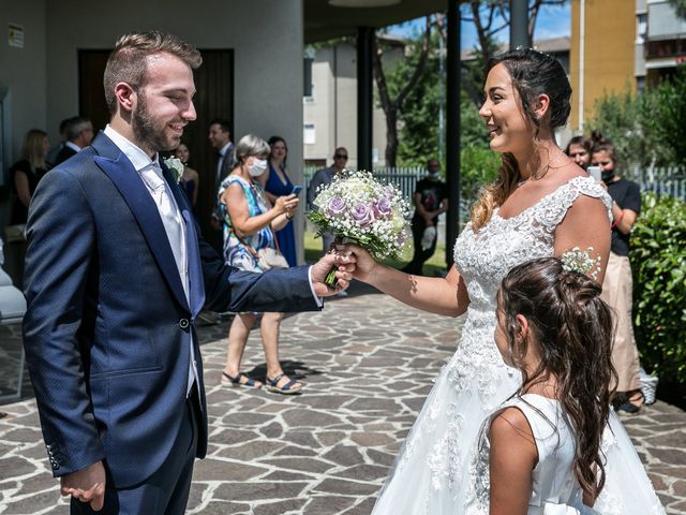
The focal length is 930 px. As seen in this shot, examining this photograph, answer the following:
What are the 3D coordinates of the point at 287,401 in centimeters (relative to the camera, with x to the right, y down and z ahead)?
(-46, 121, 787)

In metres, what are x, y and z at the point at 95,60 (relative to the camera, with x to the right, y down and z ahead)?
(-3.55, -2.83, 13.43)

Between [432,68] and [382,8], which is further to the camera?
[432,68]

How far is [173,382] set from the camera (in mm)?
2939

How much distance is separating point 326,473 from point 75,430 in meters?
3.57

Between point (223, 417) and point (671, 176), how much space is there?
22.3 metres

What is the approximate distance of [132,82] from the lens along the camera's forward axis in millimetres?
2895

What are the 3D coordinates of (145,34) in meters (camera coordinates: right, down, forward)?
(-0.62, -0.70, 2.94)

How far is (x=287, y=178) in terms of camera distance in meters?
12.2

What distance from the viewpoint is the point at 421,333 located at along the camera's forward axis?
37.2ft

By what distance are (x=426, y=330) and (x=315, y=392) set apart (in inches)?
139

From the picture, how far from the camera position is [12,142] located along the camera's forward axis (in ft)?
40.5

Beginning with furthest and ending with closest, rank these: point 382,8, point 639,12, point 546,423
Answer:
point 639,12, point 382,8, point 546,423

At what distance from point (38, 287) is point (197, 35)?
1109 cm

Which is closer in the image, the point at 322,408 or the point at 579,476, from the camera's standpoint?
the point at 579,476

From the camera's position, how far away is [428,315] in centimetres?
1278

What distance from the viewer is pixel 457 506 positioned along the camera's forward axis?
11.8 ft

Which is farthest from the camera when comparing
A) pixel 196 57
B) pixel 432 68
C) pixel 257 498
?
pixel 432 68

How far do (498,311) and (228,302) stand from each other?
1204 mm

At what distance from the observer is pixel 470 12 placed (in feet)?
143

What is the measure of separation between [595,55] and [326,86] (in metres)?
20.0

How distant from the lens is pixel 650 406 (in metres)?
7.82

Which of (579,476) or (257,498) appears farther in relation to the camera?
(257,498)
